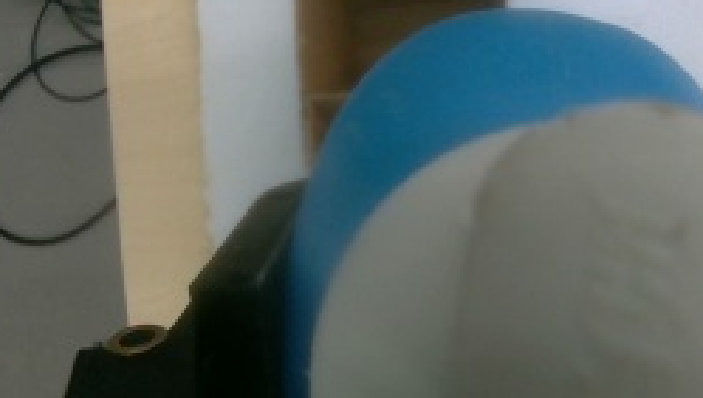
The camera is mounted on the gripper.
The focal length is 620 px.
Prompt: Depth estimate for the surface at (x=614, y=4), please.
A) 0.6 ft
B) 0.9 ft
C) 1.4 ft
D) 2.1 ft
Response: C) 1.4 ft

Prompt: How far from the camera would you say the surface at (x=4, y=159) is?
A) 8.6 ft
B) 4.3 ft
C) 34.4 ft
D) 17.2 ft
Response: B) 4.3 ft

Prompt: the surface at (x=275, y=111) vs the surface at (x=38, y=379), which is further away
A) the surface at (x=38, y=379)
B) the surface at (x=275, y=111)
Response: A) the surface at (x=38, y=379)

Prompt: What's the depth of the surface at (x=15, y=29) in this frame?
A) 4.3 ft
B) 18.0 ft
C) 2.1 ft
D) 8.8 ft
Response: A) 4.3 ft

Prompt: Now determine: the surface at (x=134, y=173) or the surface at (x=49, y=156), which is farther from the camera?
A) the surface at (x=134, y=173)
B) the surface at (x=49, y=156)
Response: B) the surface at (x=49, y=156)

